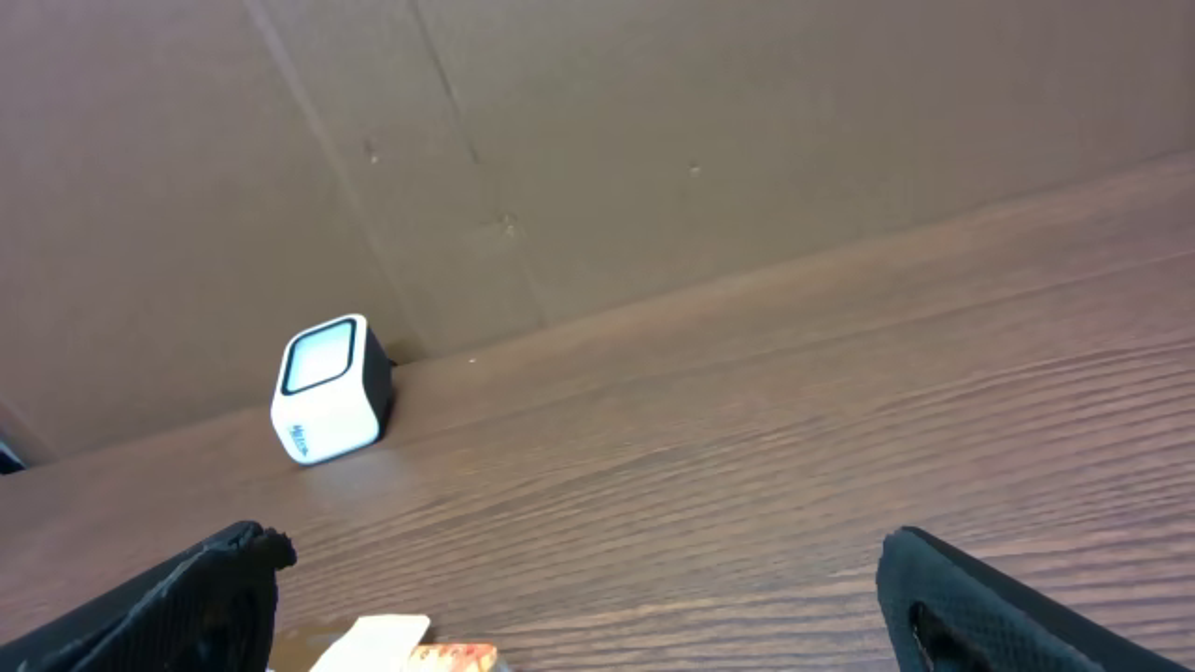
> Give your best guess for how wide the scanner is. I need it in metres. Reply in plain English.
The estimated width of the scanner is 0.121 meters.
